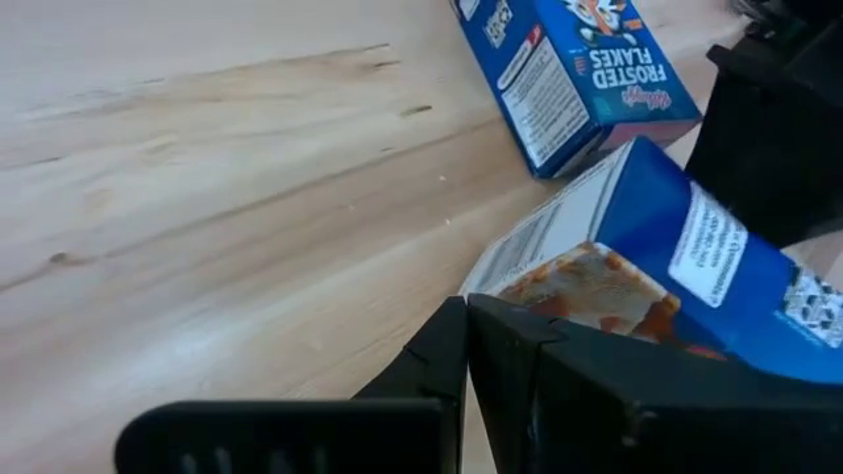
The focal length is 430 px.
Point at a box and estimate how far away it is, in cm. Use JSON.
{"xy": [589, 91], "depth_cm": 16.6}
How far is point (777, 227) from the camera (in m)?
0.164
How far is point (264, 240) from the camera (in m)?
0.133
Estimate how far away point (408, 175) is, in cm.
16.8
